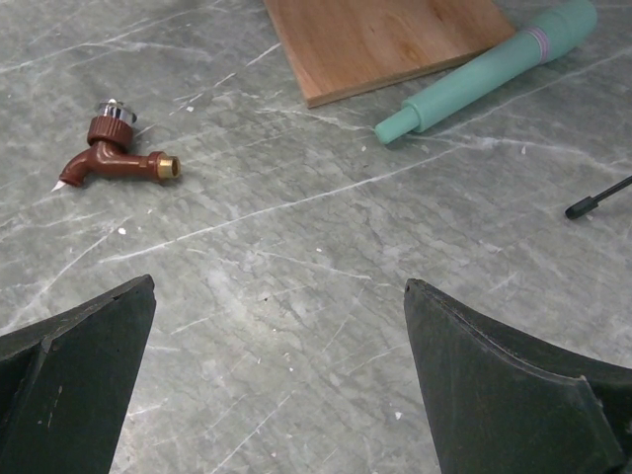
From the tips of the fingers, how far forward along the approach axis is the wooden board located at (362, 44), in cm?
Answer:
34.3 centimetres.
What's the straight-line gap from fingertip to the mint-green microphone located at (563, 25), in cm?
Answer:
40.1 centimetres.
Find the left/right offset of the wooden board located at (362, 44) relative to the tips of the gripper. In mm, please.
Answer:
Right 75 millimetres.
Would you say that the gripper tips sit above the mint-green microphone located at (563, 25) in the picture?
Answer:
No.
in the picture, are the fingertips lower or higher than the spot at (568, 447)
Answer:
Higher.
